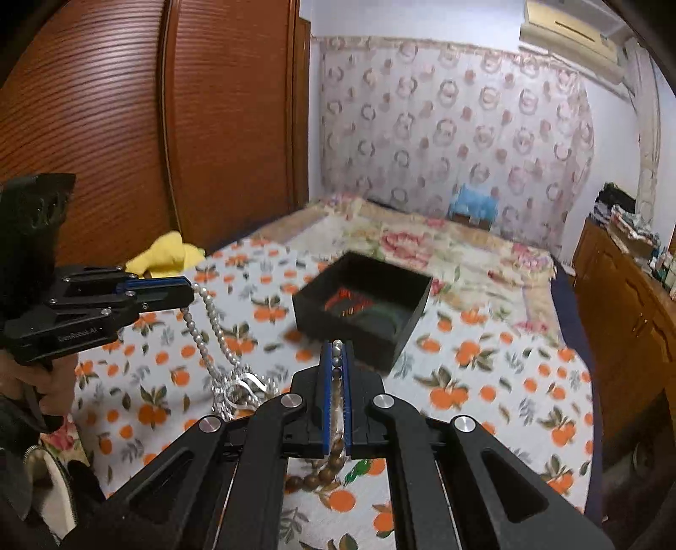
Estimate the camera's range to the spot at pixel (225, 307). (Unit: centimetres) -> Estimated at 35.6 centimetres.
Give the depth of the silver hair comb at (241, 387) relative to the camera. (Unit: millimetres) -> 235 millimetres.
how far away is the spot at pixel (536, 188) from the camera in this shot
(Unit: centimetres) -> Estimated at 143.1 centimetres.
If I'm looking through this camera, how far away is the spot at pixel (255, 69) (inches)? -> Close to 32.7 inches.
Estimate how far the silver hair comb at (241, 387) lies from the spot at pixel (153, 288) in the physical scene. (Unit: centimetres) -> Best guess: 13.7 centimetres.
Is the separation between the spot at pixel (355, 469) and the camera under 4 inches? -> no
